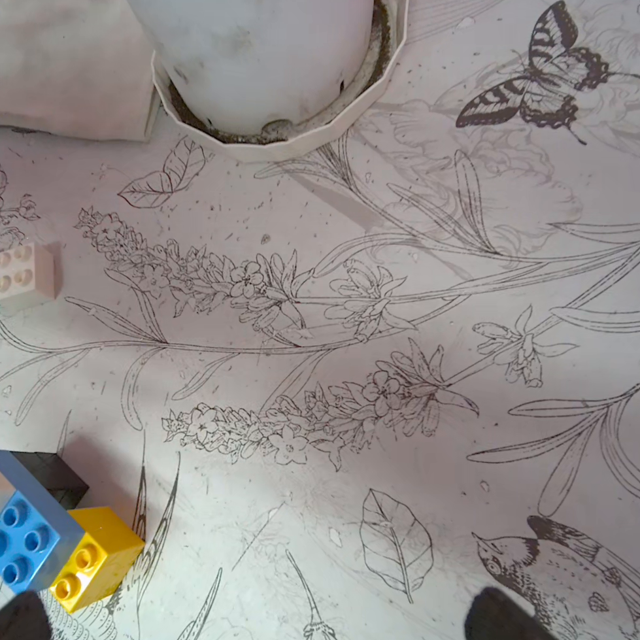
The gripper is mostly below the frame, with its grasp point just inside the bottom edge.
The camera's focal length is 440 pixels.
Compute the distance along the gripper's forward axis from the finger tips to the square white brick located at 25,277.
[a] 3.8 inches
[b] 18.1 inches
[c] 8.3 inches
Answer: c
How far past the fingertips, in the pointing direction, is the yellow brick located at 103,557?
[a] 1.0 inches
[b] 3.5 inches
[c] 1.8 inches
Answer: b
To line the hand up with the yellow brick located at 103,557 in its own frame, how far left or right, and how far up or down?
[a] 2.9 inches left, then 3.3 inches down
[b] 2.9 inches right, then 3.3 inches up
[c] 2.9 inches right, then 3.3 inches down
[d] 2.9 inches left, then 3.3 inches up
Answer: a
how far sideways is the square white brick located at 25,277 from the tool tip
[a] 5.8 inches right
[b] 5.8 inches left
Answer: b
